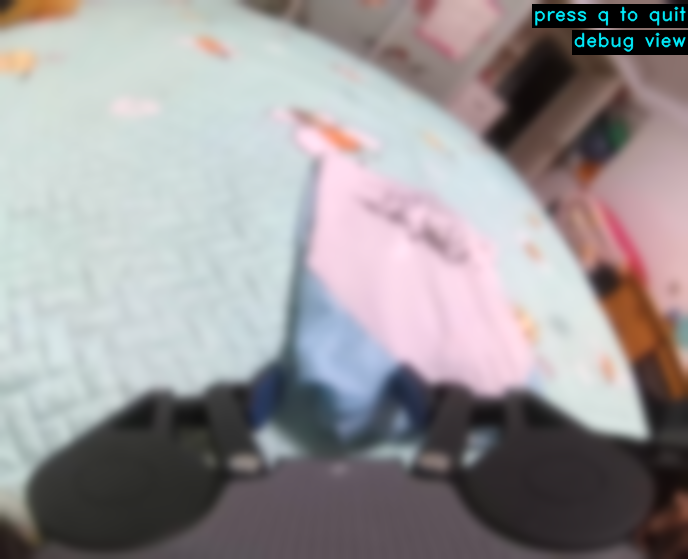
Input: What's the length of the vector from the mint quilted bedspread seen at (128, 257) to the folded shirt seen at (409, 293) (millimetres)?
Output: Around 165 millimetres
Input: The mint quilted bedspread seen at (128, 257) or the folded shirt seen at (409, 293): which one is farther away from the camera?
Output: The folded shirt
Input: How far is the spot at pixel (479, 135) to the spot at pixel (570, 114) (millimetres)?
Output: Around 1006 millimetres
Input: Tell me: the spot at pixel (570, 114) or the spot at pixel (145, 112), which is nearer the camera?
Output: The spot at pixel (145, 112)
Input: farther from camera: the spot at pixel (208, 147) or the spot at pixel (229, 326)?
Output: The spot at pixel (208, 147)
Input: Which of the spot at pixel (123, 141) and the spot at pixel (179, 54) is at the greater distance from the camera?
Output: The spot at pixel (179, 54)
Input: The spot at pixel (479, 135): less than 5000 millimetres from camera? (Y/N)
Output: Y
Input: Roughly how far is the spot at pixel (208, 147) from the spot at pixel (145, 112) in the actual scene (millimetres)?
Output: Around 75 millimetres
